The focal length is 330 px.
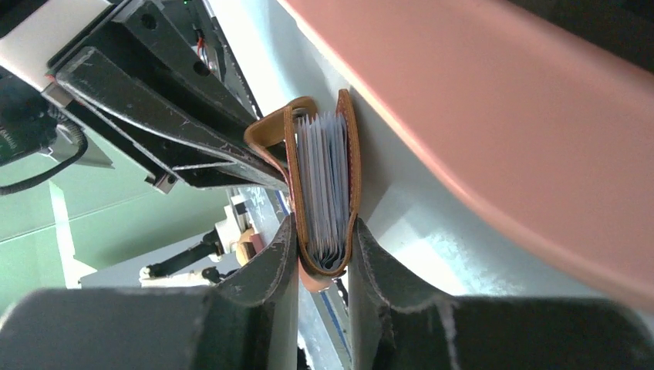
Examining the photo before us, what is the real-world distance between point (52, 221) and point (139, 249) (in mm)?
502

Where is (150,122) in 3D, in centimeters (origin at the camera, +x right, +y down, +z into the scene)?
(-9.2, -3.2, 17.0)

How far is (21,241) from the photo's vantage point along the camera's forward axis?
70.14 inches

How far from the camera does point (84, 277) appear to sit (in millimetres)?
2000

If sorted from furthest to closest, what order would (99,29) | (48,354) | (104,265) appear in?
(104,265), (99,29), (48,354)

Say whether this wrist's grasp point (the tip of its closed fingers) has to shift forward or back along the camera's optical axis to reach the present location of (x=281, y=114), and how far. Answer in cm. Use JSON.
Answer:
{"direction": "forward", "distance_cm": 2.9}

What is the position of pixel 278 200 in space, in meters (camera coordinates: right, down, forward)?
(-0.059, 0.017, 0.381)

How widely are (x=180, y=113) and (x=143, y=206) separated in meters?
1.984

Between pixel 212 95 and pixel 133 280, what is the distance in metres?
2.193

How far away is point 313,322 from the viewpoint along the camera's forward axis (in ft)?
1.476

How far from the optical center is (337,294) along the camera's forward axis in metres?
0.290

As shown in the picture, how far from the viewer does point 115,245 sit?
2032 mm

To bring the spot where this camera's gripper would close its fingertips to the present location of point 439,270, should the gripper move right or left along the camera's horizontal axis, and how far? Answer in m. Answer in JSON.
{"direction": "right", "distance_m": 0.046}

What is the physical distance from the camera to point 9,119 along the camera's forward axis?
0.645 ft

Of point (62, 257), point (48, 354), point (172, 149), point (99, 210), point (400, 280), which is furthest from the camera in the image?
point (62, 257)

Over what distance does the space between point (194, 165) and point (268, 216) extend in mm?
303

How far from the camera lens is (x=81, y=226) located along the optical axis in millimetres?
1844

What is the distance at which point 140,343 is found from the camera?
0.099 feet

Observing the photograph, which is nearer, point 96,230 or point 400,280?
point 400,280

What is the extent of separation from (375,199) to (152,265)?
0.984 m

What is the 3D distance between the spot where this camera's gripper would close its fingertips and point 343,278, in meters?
0.126

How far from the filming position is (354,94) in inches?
5.78

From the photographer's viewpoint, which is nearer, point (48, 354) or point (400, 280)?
point (48, 354)

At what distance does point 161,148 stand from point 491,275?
187 mm

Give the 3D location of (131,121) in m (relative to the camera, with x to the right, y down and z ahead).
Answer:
(-0.100, -0.032, 0.166)

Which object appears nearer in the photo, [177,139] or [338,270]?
[338,270]

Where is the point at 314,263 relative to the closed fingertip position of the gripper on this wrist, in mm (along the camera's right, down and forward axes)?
(-4, 13, -21)
